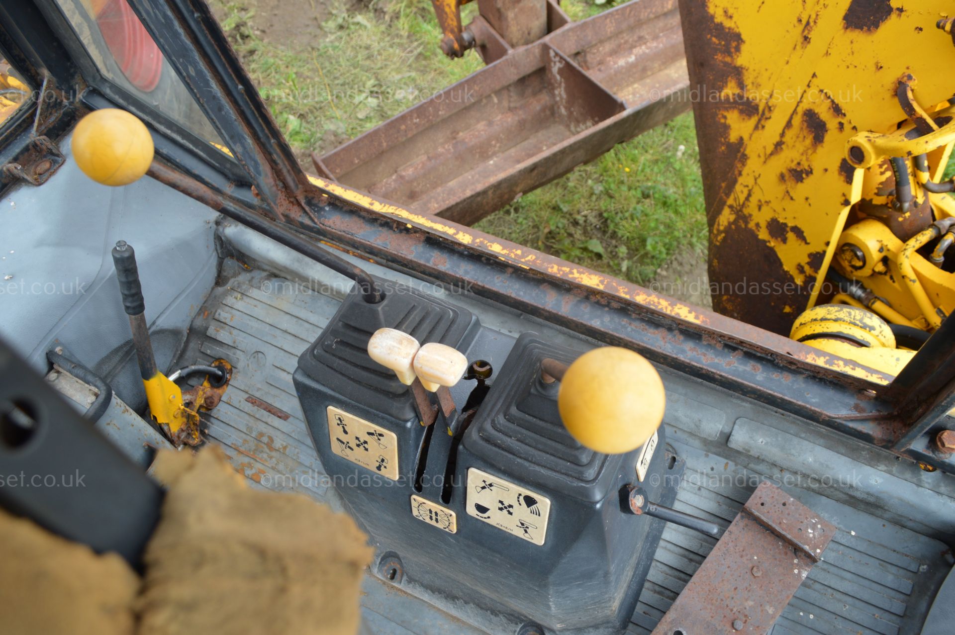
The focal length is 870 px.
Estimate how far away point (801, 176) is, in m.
1.243
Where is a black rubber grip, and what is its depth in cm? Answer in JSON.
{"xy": [128, 279], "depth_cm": 112.5}
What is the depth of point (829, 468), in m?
1.078
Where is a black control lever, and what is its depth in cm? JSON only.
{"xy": [668, 513], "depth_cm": 93.1}
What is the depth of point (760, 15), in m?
1.161
